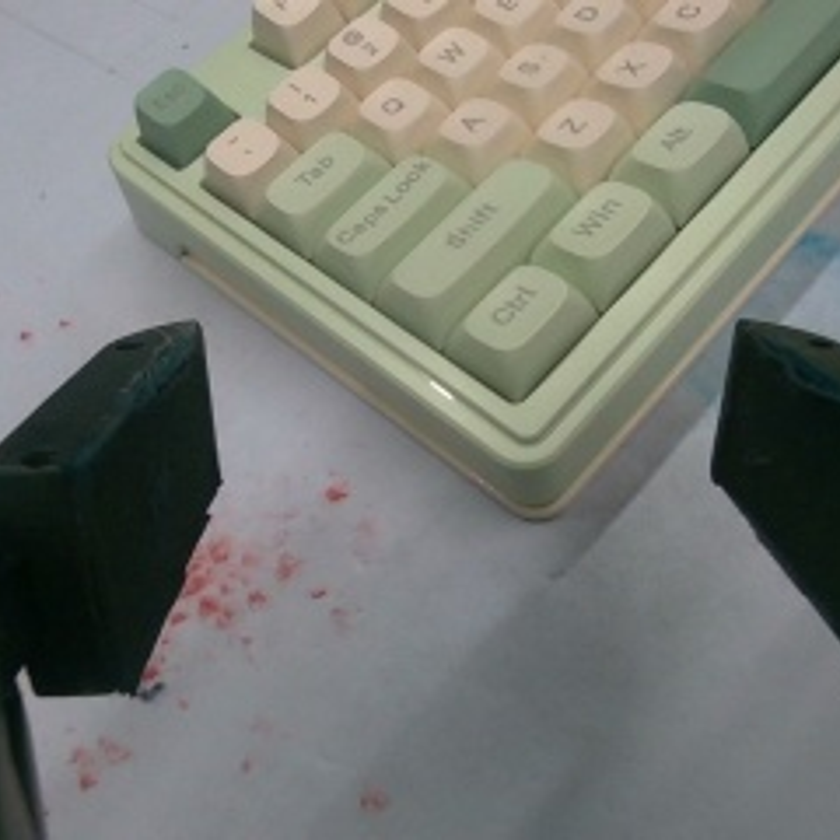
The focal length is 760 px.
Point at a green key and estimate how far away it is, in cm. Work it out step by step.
Pixel: (183, 113)
Endpoints: (147, 147), (206, 87)
Size in the image = sqrt((206 - 147)^2 + (147 - 87)^2) = 84 px
True size: about 2.0 cm
Distance from the camera = focal length * true size / size in the image = 760 * 2.0 / 84 = 18.1 cm
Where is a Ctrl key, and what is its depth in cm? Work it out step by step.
Pixel: (533, 316)
Endpoints: (478, 373), (567, 284)
Size in the image = sqrt((567 - 478)^2 + (373 - 284)^2) = 126 px
True size: about 2.2 cm
Distance from the camera = focal length * true size / size in the image = 760 * 2.2 / 126 = 13.3 cm
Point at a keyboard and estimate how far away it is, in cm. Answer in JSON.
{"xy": [495, 187], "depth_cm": 14.6}
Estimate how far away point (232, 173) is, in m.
0.162
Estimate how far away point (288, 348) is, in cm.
18.0
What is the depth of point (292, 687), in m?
0.139
